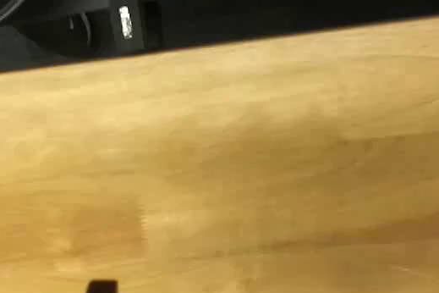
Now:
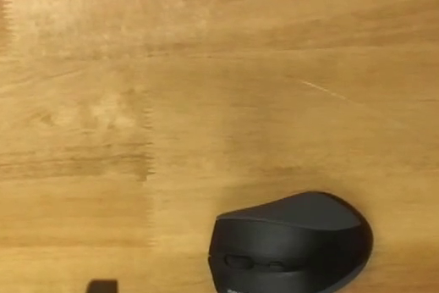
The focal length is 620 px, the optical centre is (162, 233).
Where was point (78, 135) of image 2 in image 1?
out of view
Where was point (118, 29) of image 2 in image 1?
[236, 234]
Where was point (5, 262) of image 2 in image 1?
out of view
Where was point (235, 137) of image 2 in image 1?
out of view
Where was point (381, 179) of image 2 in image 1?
out of view
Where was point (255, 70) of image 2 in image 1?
[354, 260]
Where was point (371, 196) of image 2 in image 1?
out of view
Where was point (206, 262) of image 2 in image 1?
out of view
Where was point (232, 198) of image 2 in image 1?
out of view
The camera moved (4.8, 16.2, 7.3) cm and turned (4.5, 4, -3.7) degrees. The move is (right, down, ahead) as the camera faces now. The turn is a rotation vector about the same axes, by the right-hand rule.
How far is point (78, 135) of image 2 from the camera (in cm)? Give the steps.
In image 1: out of view, so can't triangulate
Depth by eye ≈ 39.5 cm
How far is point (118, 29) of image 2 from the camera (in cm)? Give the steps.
In image 1: (236, 234)
Lens distortion: small
Without the rotation = (236, 234) rotated by (-4.5, -4, 3.7) degrees = (191, 286)
Parallax in y = 286 - 29 = 257 px
Pixels from centre = 286 - 233 = 53 px
Depth = (focal length × move down - pixels from centre × move ahead) / parallax = (620 × 16.2 - 53 × 7.3) / 257 = (10044 - 386.9) / 257 = 9657.1 / 257 = 37.6 cm
